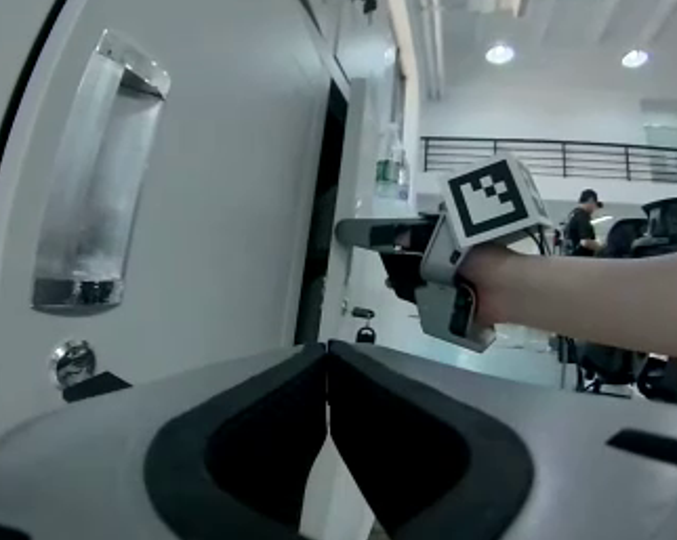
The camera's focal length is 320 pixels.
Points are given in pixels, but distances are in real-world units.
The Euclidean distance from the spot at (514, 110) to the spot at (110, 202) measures 6.896 m.
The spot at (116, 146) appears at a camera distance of 0.106 m.
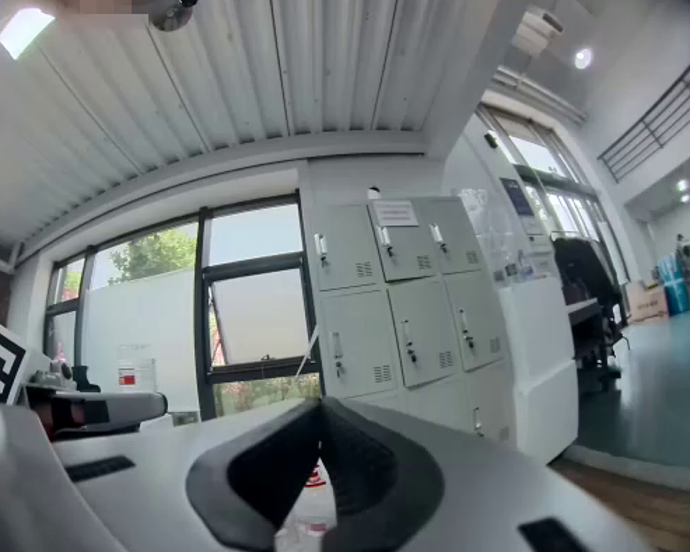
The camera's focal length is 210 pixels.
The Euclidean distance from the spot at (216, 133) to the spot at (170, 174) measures 0.556 m.
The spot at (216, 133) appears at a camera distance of 1.417 m.
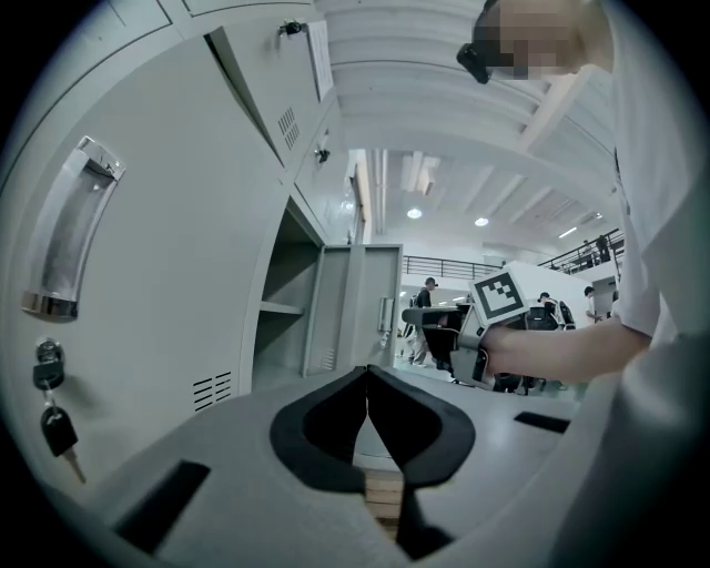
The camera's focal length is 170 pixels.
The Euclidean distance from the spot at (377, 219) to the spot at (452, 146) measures 5.036 m.
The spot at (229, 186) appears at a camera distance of 0.156 m.
